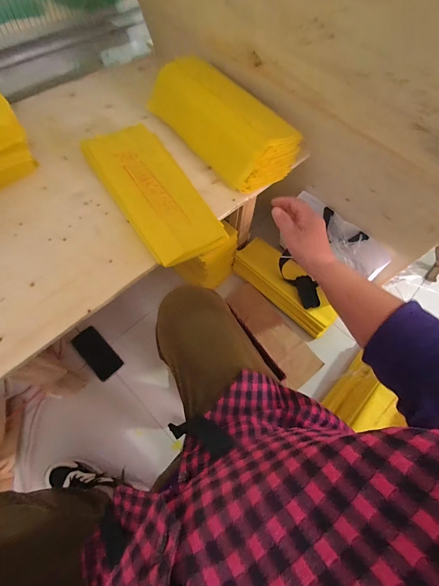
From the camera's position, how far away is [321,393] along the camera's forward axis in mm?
853

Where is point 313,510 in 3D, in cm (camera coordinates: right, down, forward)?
(5.5, 12.8, 17.3)

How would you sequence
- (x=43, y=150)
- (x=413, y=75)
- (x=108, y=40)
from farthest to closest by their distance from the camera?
1. (x=108, y=40)
2. (x=43, y=150)
3. (x=413, y=75)

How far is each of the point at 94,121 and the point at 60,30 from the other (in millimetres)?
298

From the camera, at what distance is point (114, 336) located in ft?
2.94

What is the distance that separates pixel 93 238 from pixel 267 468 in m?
0.53

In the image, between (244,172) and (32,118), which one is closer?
(244,172)

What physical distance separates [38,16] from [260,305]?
98.2 cm

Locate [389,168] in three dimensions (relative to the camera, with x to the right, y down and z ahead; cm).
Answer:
(35.7, -26.0, 61.5)

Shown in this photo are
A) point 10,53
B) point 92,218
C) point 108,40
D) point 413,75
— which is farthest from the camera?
point 108,40

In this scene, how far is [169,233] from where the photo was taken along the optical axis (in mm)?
543

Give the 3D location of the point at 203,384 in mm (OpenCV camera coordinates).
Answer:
(-24, 139, 444)

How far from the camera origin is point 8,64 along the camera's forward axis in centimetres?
78.8

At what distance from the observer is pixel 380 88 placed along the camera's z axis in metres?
0.49

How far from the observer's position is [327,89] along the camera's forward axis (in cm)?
57.5

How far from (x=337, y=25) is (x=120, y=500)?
0.76 meters

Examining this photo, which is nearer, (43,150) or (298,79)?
(298,79)

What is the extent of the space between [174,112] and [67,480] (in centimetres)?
90.5

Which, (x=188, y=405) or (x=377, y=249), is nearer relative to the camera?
(x=188, y=405)

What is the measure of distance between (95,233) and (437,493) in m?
0.61

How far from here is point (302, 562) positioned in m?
0.16

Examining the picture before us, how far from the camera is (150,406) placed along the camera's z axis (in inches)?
32.28

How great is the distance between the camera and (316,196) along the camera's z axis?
87.0cm
